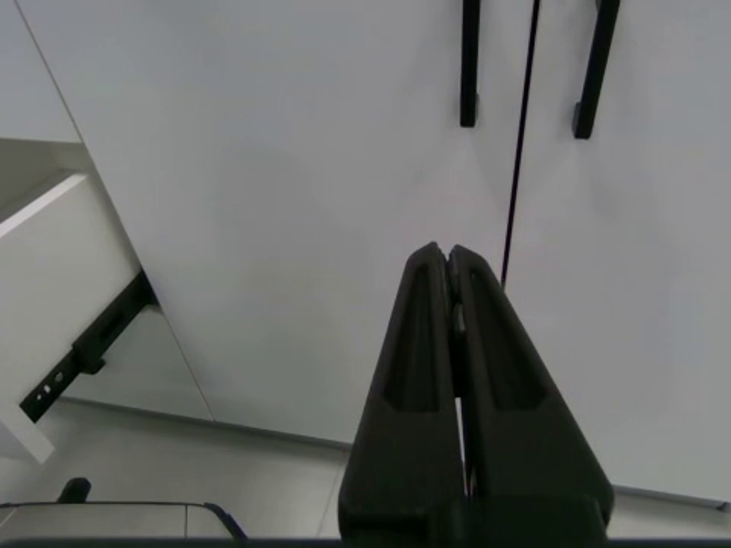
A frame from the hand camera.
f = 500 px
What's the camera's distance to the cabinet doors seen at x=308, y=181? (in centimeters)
Looks like 43.1 cm.

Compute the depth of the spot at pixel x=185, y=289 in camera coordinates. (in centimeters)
Approximately 57.3 cm.

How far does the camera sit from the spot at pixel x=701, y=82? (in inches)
Maybe 11.7 in.

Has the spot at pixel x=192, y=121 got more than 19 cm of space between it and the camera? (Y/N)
Y

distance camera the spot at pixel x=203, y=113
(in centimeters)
It's roughly 41.4 cm from the lens.

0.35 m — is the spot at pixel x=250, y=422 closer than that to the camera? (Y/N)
N

